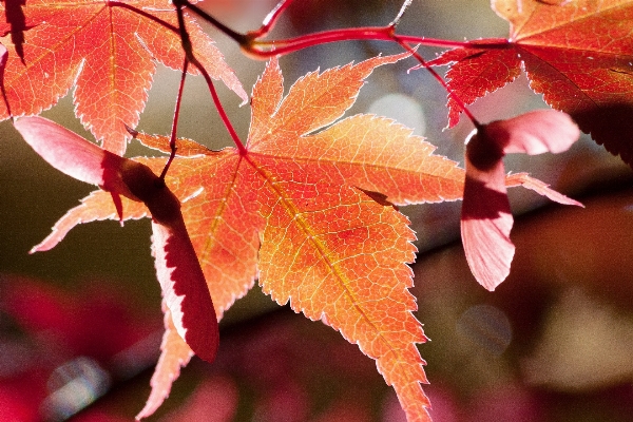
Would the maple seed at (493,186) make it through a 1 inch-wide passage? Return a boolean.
True
